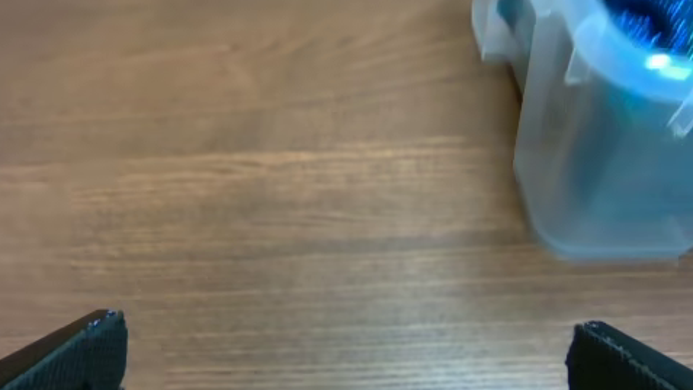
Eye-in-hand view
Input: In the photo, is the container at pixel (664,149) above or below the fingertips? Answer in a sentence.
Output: The container at pixel (664,149) appears above the fingertips in the photo.
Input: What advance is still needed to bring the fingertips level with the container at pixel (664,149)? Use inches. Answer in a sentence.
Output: The remaining forward travel before the fingers are even with the container at pixel (664,149) is 3.5 in.
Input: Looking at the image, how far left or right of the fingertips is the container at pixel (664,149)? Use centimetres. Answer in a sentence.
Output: Lining my fingers up with the container at pixel (664,149) takes a sideways move of 11.6 cm to the right.
